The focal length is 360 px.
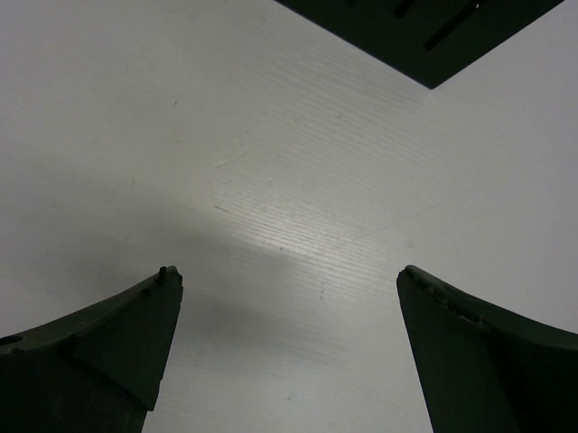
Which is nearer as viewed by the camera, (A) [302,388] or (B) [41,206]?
(B) [41,206]

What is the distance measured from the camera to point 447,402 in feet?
0.335

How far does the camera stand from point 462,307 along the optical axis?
97mm

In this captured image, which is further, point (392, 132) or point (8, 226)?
point (392, 132)

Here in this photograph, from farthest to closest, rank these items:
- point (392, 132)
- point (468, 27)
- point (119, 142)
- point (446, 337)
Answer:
point (392, 132)
point (119, 142)
point (468, 27)
point (446, 337)

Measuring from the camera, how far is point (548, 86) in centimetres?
31.4

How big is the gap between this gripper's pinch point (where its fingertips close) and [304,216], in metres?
0.119

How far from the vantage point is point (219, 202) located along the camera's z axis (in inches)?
9.94

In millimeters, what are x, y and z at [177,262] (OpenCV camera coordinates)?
(-80, 30, 245)

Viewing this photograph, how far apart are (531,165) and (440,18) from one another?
16.7cm

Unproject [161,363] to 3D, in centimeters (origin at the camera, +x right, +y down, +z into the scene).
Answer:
(-4.7, 5.1, 12.5)

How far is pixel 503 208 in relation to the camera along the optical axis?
0.299 metres

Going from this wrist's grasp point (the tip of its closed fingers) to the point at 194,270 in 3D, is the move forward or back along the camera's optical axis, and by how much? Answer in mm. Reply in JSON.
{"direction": "forward", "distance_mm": 98}

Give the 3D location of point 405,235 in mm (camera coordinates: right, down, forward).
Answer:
(88, 13, 280)

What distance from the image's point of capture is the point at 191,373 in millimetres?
244

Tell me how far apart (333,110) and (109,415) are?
0.239 meters

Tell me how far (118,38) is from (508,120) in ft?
1.037

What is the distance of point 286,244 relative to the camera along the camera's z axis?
26.1 cm

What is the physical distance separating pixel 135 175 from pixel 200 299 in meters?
0.096

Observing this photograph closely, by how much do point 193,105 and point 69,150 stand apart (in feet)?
0.289

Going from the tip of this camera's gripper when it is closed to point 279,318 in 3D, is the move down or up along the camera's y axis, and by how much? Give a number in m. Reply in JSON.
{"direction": "down", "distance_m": 0.049}

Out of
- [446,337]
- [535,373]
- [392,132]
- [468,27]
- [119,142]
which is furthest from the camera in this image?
[392,132]

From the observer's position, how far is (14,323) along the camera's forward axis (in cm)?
22.4

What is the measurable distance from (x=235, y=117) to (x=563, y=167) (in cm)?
29.0

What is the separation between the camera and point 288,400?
0.256 meters

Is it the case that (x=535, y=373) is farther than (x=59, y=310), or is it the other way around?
(x=59, y=310)

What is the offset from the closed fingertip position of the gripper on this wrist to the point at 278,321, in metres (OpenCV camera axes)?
(-0.009, 0.051, 0.108)
